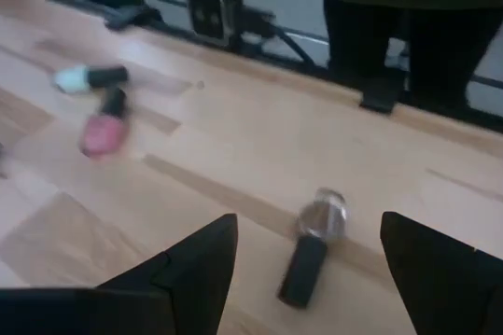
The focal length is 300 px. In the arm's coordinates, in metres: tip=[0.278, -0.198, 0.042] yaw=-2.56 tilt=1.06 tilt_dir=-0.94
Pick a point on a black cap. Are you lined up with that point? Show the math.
Black cap: at (114, 99)
Going straight down, the gripper lands at: (315, 282)
Offset right in the image ≈ -0.153 m
Offset up in the image ≈ 0.145 m
Image right, in the arm's axes = (cos(yaw), sin(yaw)) = (cos(-2.56), sin(-2.56)) = (-0.836, -0.549)
Image up, in the arm's axes = (-sin(yaw), cos(yaw)) = (0.549, -0.836)
Move = offset right · image right + offset up · image up = -0.153 · (-0.836, -0.549) + 0.145 · (0.549, -0.836) = (0.208, -0.037) m
Goal = tip + move = (0.278, -0.198) + (0.208, -0.037) = (0.486, -0.235) m
Distance to move = √(0.208² + (-0.037)²) = 0.211 m
Lined up (within 0.02 m)? 0.211 ≥ 0.02, so no
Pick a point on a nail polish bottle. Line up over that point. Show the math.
Nail polish bottle: at (106, 129)
Going straight down, the gripper lands at: (315, 282)
Offset right in the image ≈ -0.146 m
Offset up in the image ≈ 0.109 m
Image right, in the arm's axes = (cos(yaw), sin(yaw)) = (cos(-2.56), sin(-2.56)) = (-0.836, -0.549)
Image up, in the arm's axes = (-sin(yaw), cos(yaw)) = (0.549, -0.836)
Move = offset right · image right + offset up · image up = -0.146 · (-0.836, -0.549) + 0.109 · (0.549, -0.836) = (0.182, -0.011) m
Goal = tip + move = (0.278, -0.198) + (0.182, -0.011) = (0.460, -0.209) m
Distance to move = √(0.182² + (-0.011)²) = 0.182 m
Already lined up (within 0.02 m)? 0.182 ≥ 0.02, so no
